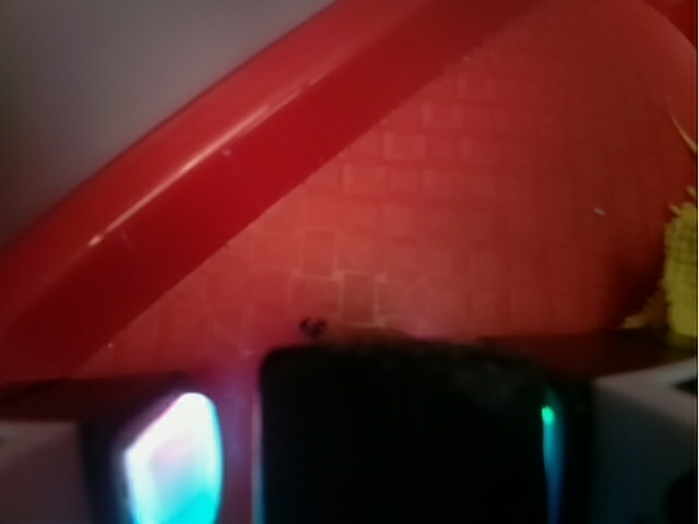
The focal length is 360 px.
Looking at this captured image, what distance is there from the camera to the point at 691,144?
0.079 metres

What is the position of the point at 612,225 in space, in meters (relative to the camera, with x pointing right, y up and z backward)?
(0.058, 0.009, -0.071)

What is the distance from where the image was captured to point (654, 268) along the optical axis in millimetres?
69

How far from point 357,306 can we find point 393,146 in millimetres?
33

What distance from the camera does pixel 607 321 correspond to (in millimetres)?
67

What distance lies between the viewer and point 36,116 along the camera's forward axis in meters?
0.072

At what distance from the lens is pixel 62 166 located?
0.071 m

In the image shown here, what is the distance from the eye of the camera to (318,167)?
0.235 feet

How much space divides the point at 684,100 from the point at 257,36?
4.36 inches

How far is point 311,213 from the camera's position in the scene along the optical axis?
7.0 cm

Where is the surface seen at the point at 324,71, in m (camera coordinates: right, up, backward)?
(-0.001, 0.037, -0.067)

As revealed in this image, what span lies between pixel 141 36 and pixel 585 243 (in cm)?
10.6

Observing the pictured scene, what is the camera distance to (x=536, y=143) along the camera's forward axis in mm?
74

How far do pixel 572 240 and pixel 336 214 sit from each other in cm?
4.8

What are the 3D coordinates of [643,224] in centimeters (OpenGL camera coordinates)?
(6.6, 0.9, -7.1)

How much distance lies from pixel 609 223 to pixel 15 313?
113 mm

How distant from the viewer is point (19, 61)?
7.5 centimetres

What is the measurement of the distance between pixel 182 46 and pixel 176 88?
0.036ft
